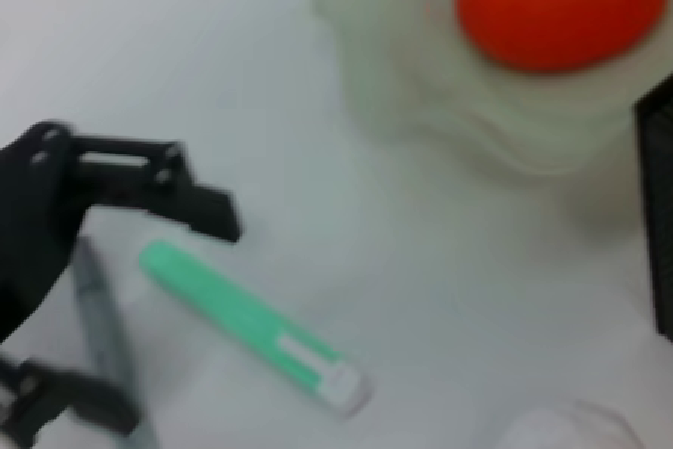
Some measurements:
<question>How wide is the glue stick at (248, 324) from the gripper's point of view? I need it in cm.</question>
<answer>1.7 cm</answer>
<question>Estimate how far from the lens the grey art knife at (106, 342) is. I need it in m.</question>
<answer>Maybe 0.366 m.</answer>
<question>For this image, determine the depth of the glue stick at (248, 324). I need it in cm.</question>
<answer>It's roughly 35.0 cm from the lens.</answer>
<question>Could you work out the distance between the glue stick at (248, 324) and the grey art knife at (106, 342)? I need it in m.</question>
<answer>Somewhere around 0.061 m.</answer>
